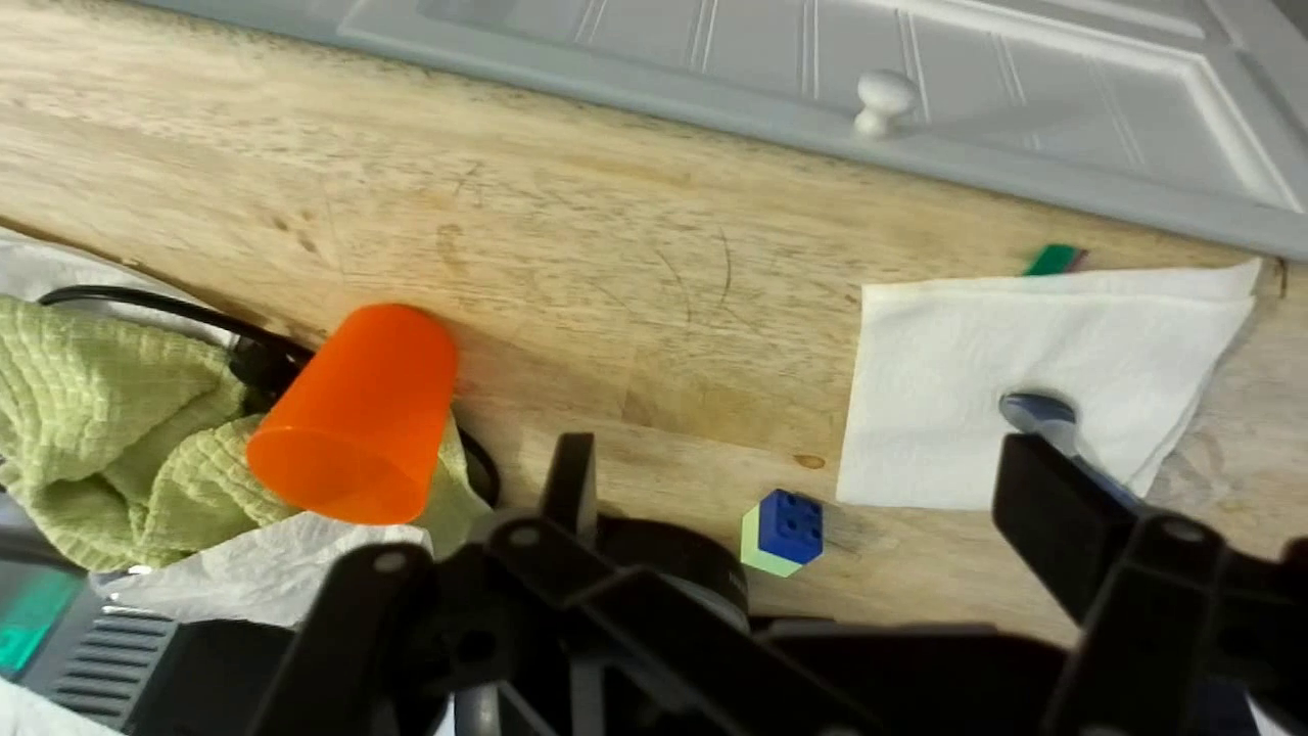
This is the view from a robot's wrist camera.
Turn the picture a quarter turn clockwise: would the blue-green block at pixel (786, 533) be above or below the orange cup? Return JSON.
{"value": "below"}
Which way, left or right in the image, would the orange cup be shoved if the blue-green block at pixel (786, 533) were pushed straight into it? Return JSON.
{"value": "left"}
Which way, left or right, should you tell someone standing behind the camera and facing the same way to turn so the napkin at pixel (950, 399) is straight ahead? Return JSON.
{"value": "right"}
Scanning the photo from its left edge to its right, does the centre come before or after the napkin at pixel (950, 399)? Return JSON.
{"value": "before"}
